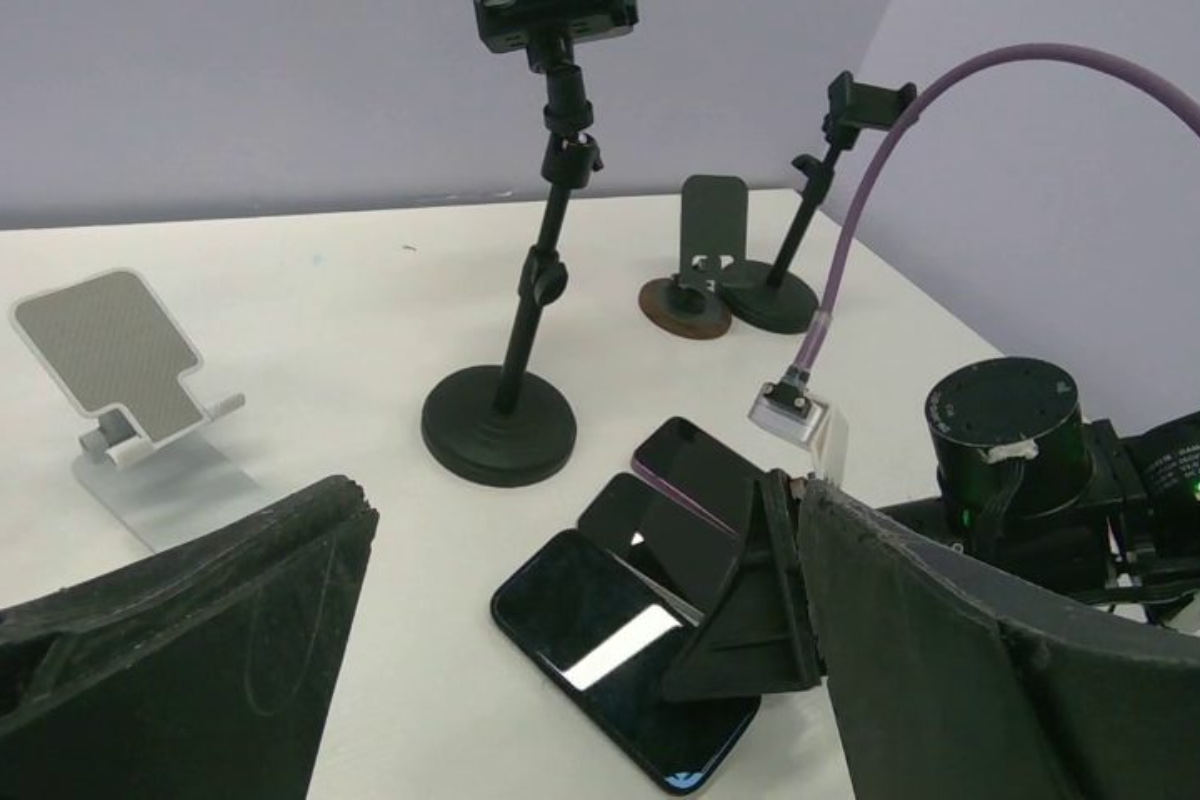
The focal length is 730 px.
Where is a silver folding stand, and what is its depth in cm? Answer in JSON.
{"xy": [100, 332], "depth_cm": 36.7}
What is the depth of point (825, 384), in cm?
67.5
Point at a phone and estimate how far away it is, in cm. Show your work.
Location: (580, 615)
Edge pixels: (529, 560), (725, 756)
Size in the image = √((725 - 529)² + (756 - 560)²) = 277 px
Real size ≈ 15.5 cm
Distance from the camera = focal length · real size / size in the image = 730 · 15.5 / 277 = 40.8 cm
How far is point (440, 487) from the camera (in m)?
0.48
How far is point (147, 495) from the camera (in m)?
0.42
